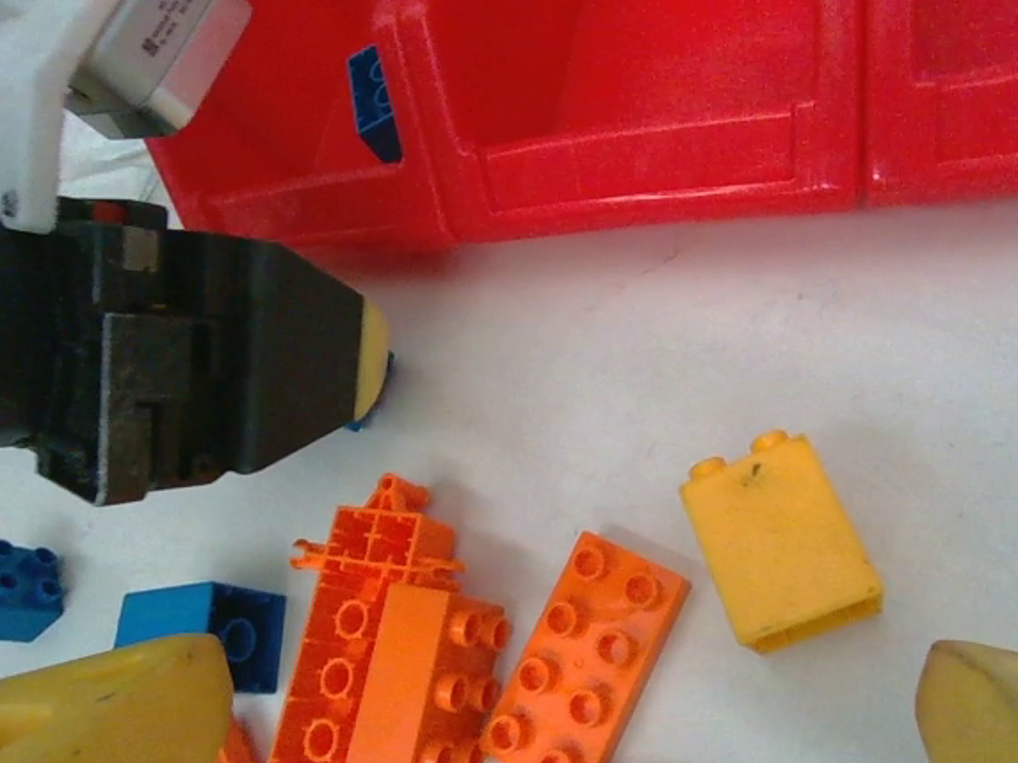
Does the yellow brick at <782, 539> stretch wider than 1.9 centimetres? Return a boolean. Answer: True
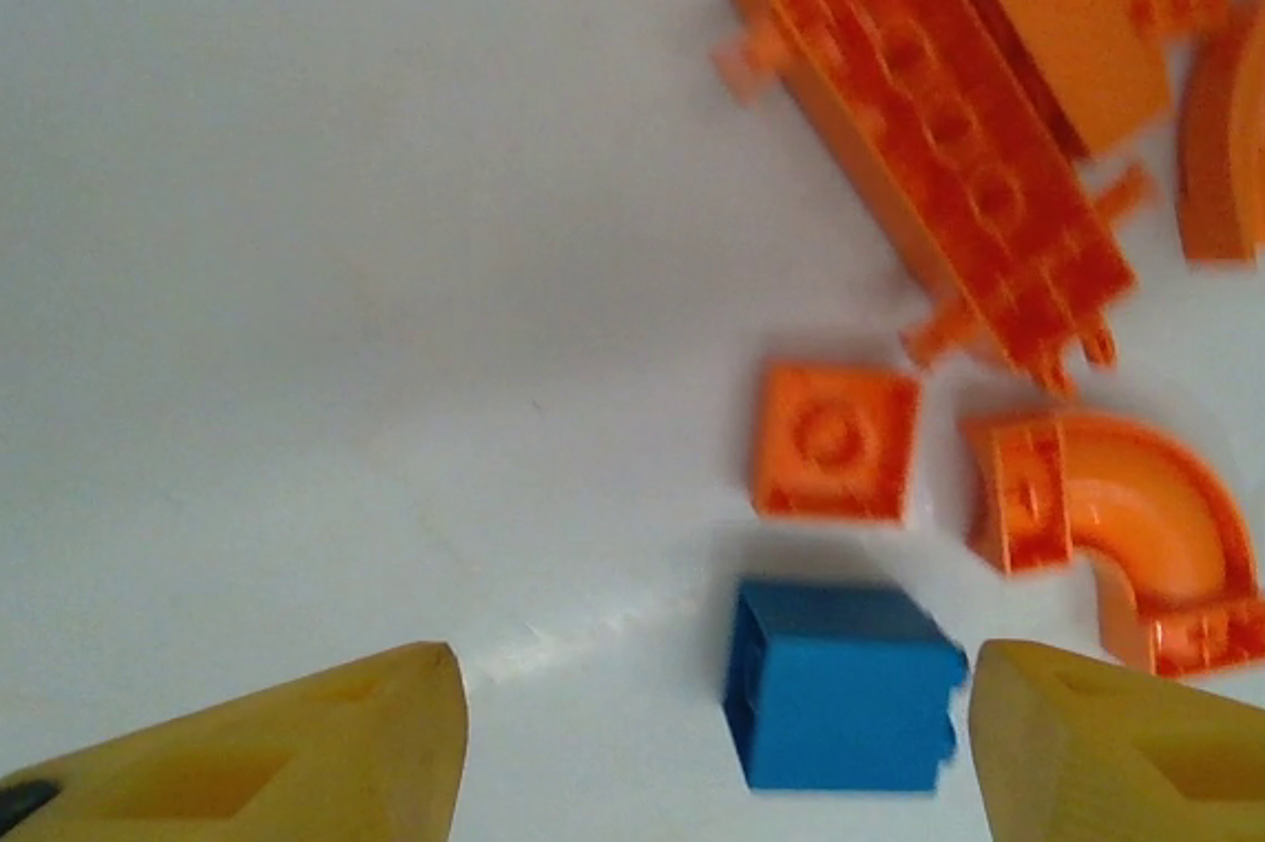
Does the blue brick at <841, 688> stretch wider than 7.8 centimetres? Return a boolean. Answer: False
